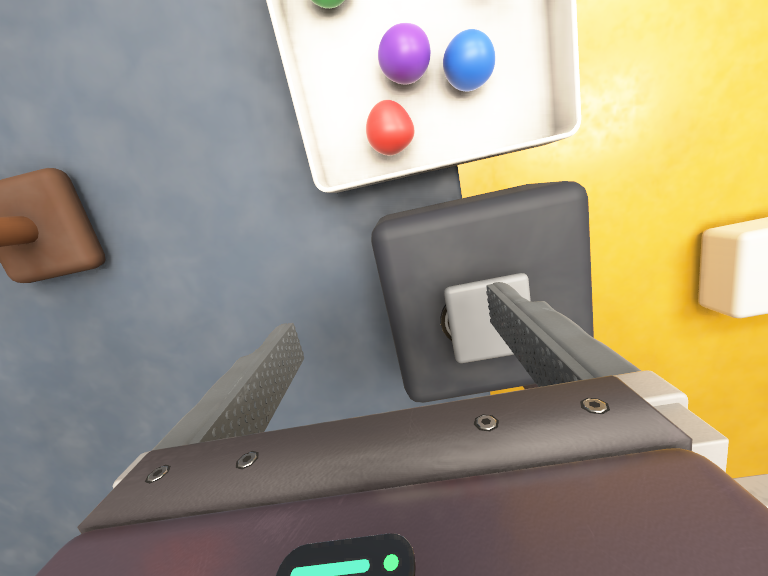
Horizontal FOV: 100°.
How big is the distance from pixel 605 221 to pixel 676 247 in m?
0.288

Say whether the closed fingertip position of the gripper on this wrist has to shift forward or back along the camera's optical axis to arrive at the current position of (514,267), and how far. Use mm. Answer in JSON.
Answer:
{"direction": "forward", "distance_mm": 50}

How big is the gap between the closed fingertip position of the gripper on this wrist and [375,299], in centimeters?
16.1

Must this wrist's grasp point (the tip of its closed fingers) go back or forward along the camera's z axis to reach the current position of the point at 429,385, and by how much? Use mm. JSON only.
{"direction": "forward", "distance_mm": 80}

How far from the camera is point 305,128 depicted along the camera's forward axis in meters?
0.262

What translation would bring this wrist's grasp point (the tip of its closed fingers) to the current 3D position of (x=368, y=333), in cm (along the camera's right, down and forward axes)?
(-2.1, 3.0, 17.2)

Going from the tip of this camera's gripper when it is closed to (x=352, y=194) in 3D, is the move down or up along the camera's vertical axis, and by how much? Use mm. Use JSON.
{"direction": "up", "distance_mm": 112}

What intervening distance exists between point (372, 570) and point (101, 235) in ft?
1.391

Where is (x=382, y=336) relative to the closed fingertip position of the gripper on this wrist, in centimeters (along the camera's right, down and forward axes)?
(-0.6, 3.4, 17.2)

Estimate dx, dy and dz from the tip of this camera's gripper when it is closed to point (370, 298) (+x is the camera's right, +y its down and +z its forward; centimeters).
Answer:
(-1.9, -0.9, 16.0)

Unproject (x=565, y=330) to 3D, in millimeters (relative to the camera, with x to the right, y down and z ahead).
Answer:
(63, 15, 111)

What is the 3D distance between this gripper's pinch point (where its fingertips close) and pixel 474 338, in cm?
8.4

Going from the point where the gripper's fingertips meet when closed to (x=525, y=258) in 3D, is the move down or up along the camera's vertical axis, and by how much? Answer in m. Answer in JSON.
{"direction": "up", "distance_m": 0.042}

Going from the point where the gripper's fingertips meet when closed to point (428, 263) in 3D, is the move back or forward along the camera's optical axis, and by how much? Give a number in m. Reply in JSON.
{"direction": "forward", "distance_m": 0.051}

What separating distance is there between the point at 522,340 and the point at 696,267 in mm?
1537

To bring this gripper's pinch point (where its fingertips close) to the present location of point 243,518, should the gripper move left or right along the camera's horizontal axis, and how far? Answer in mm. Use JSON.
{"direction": "left", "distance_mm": 28}

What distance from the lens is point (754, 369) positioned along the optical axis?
1299 millimetres

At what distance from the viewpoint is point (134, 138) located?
30.7 centimetres

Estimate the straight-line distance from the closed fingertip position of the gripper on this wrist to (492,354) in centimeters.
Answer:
10.0

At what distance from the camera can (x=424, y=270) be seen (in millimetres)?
237
